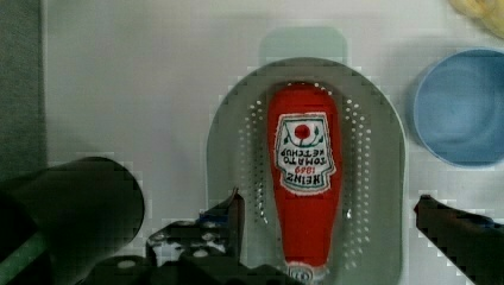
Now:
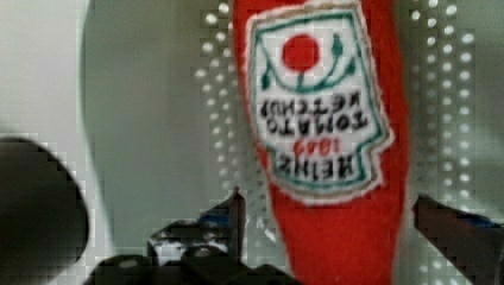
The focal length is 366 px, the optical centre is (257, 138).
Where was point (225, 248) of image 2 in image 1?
on the gripper
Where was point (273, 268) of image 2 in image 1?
on the gripper
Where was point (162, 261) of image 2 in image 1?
on the gripper
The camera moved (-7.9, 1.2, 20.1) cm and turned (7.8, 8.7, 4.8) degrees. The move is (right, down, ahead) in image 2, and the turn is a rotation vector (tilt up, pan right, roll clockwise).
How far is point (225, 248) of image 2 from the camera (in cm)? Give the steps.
Match in image 1: it moves with the camera, so can't triangulate
Depth ~ 11.0 cm
